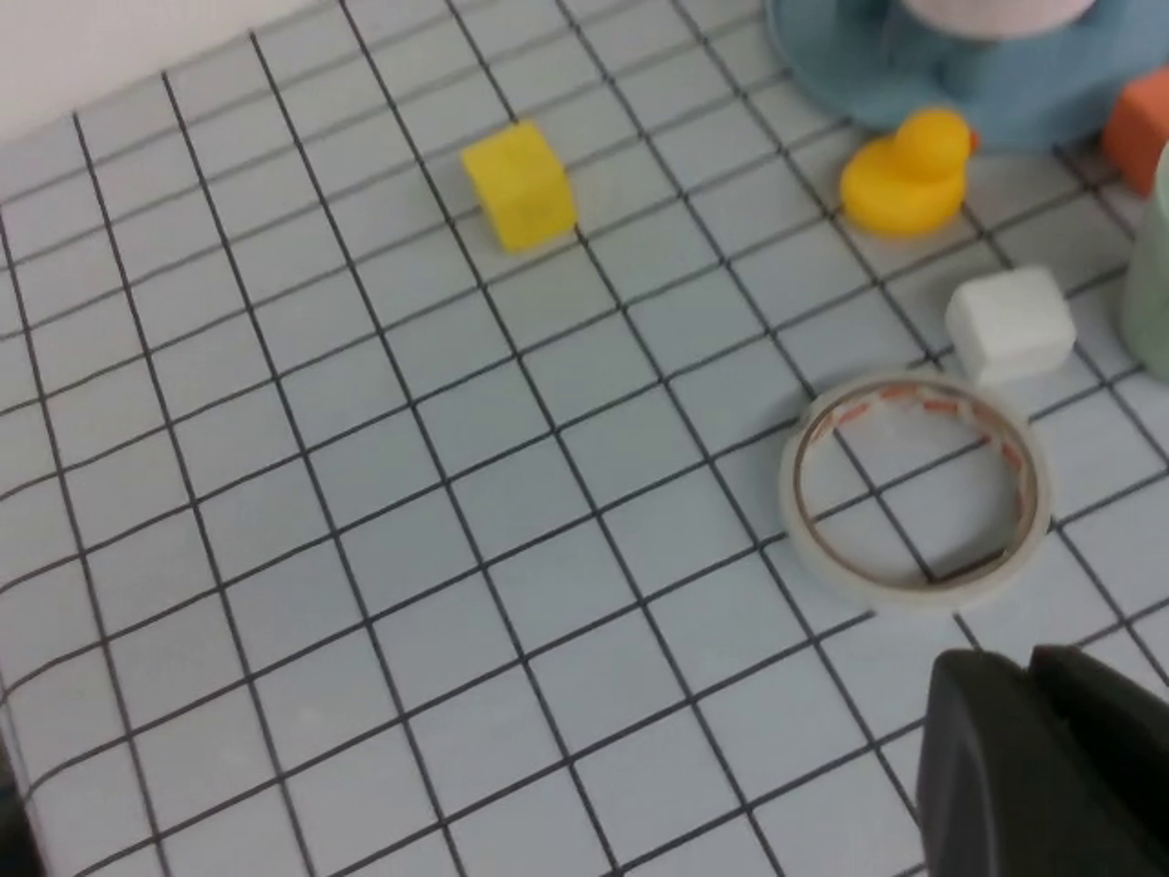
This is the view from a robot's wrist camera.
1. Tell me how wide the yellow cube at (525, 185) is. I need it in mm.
Approximately 38 millimeters
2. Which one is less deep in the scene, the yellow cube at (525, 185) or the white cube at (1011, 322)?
The white cube
